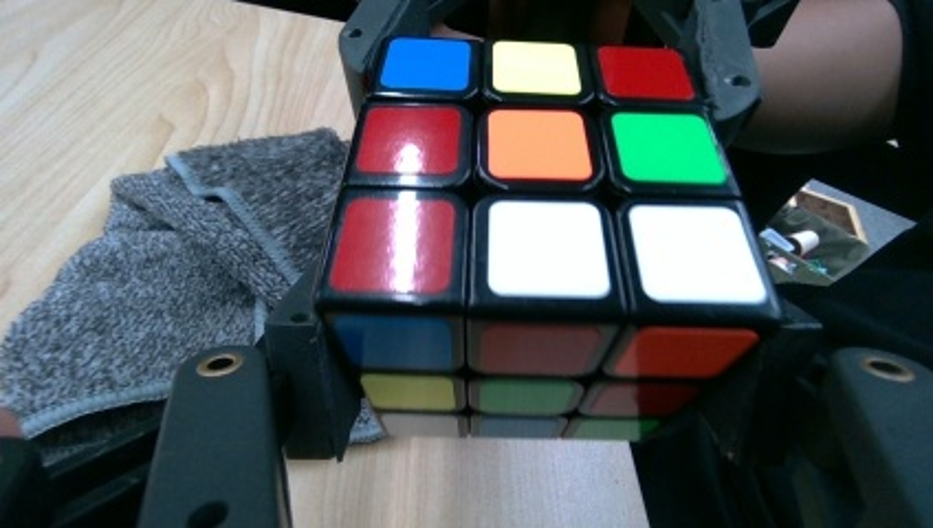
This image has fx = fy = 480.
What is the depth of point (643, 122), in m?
0.077
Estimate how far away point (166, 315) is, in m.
0.176
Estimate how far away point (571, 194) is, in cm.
7.2
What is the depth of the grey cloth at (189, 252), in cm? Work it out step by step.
Physical size ≈ 15.2 cm
Edges: (49, 429), (282, 137)
Apparent size = √((282 − 49)² + (429 − 137)²) = 374 px
Distance = focal length × physical size / apparent size = 480 × 15.2 / 374 = 19.5 cm
